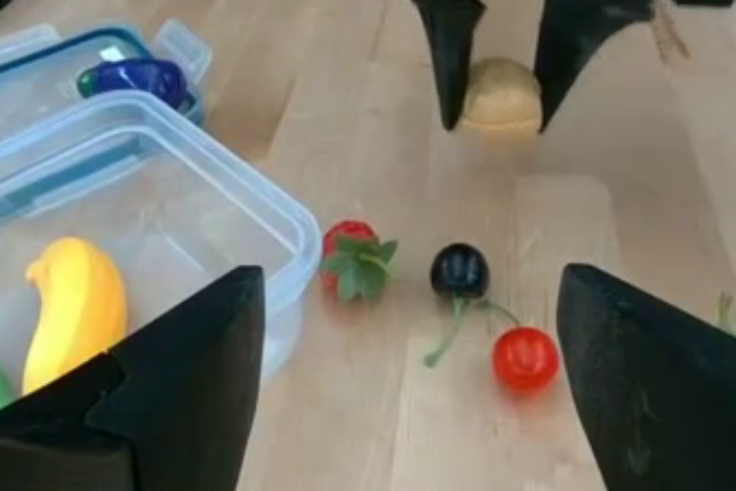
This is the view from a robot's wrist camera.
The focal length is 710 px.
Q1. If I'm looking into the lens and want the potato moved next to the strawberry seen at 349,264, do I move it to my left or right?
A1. right

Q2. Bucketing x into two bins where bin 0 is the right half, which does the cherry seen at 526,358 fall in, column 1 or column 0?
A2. column 0

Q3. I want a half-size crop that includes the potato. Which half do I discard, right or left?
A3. left

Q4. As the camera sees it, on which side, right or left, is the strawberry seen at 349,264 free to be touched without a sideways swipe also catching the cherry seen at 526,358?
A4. left

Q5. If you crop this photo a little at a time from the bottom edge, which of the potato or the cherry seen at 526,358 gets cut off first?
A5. the cherry

